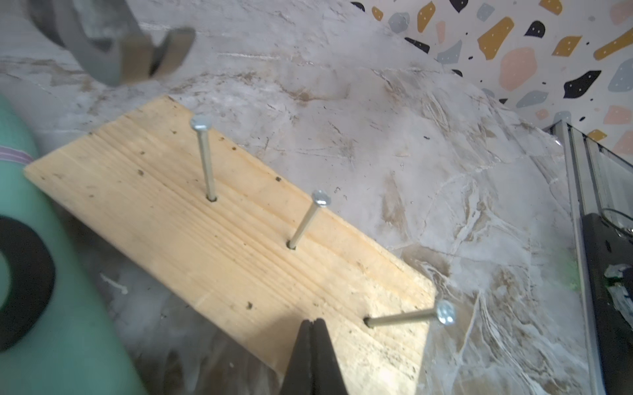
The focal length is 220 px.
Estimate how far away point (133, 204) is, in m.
0.11
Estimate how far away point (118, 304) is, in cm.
11.6
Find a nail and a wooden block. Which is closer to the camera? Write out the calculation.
Nail: pixel (321, 200), depth: about 7.8 cm
Wooden block: pixel (124, 177), depth: about 11.1 cm
Depths: 7.8 < 11.1
Closer: nail
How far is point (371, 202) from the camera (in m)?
0.19
